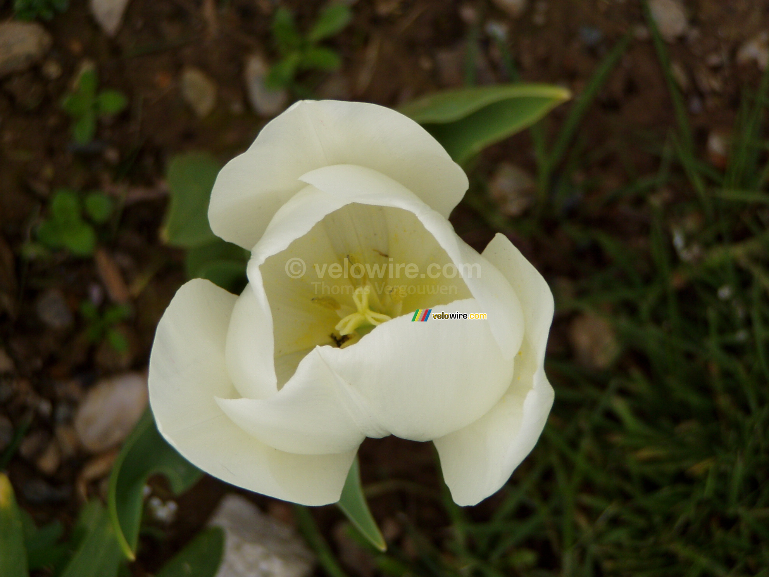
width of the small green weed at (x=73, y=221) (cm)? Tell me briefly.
Around 2.5 cm, I'd say.
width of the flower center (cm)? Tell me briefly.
Around 1.2 cm, I'd say.
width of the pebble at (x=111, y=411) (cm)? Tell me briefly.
Around 1.7 cm, I'd say.
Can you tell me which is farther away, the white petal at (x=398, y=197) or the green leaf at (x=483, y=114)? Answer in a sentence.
The green leaf lies farther out.
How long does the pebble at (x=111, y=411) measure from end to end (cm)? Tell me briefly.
Estimated 2.7 cm.
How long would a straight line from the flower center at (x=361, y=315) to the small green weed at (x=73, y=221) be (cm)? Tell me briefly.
Looks like 10.2 cm.
